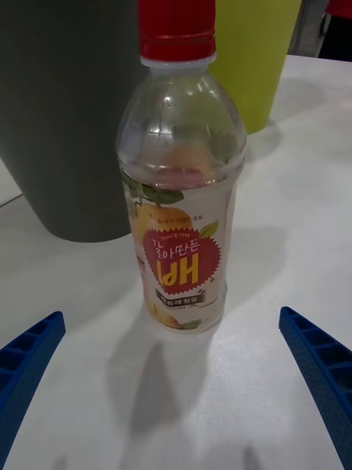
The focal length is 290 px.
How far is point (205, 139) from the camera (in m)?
0.125
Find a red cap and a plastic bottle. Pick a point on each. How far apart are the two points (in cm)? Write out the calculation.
Red cap: pixel (177, 29), depth ≈ 10.5 cm
Plastic bottle: pixel (180, 176), depth ≈ 12.9 cm
Offset across the image ≈ 4.9 cm
Depth offset = 12.9 - 10.5 = 2.4 cm
Straight-line distance = sqrt(offset across the image^2 + depth offset^2) = sqrt(4.9^2 + 2.4^2) = 5.5 cm
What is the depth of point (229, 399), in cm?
19.5
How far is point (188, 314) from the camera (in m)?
0.210
